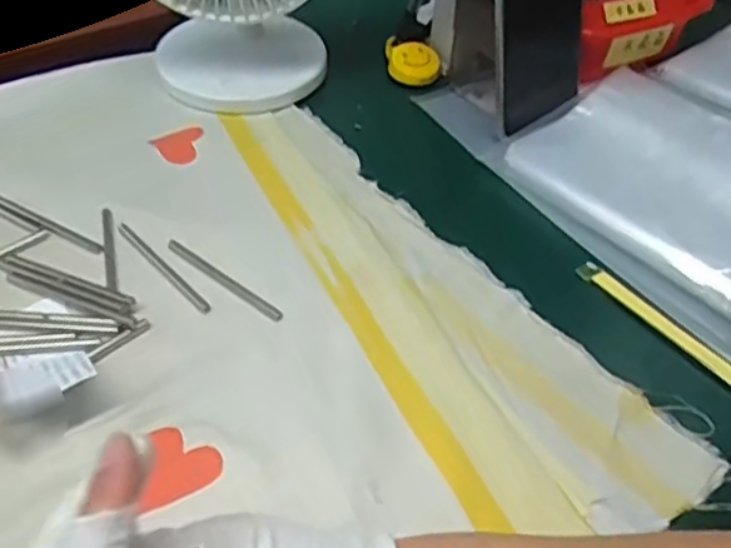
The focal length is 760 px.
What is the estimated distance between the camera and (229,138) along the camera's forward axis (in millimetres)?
543

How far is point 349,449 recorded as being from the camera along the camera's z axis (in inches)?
14.79

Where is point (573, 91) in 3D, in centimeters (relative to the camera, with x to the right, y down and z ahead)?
(15.8, -13.8, 57.5)

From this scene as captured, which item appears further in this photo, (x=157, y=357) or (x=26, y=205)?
(x=26, y=205)

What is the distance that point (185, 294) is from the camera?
0.444m

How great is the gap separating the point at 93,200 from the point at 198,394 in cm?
17.3

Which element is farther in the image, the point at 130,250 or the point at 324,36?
the point at 324,36

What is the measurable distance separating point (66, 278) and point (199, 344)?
9.5cm

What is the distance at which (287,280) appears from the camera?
0.460 metres

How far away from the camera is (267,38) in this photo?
62.5 cm

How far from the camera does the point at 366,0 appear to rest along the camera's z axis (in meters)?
0.703

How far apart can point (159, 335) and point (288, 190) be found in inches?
5.68

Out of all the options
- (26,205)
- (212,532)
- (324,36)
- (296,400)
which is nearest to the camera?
(212,532)

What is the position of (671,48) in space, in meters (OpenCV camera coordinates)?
(0.254, -0.187, 0.629)

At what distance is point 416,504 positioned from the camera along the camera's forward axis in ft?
1.181

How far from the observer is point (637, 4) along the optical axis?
602mm

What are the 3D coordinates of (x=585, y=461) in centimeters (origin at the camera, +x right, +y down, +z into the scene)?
(11.1, 9.4, 38.1)

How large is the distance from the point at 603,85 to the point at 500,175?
122mm

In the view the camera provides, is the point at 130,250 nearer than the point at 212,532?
No

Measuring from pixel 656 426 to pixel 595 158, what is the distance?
200 millimetres

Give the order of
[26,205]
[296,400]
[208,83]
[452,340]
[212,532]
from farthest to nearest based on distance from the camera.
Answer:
[208,83] > [26,205] > [452,340] > [296,400] > [212,532]

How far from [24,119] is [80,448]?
282mm

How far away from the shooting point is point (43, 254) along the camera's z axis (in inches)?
18.14
